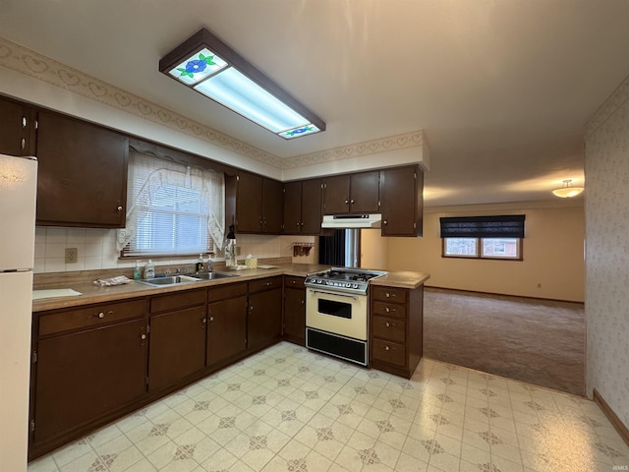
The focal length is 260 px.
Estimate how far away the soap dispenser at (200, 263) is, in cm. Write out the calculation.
Endpoints: (199, 253), (200, 273)
True span ≈ 21.9 cm
Apparent span = √((200 − 199)² + (273 − 253)²) = 20 px
Distance = focal length × true span / apparent span = 260 × 21.9 / 20 = 284.7 cm
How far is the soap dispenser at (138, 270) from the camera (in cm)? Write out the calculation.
Endpoints: (137, 260), (137, 280)
True span ≈ 18.6 cm
Apparent span = 280 − 260 = 20 px
Distance = focal length × true span / apparent span = 260 × 18.6 / 20 = 241.8 cm
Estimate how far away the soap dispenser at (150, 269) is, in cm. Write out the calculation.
Endpoints: (149, 259), (149, 279)
True span ≈ 18.7 cm
Apparent span = 279 − 259 = 20 px
Distance = focal length × true span / apparent span = 260 × 18.7 / 20 = 243.1 cm
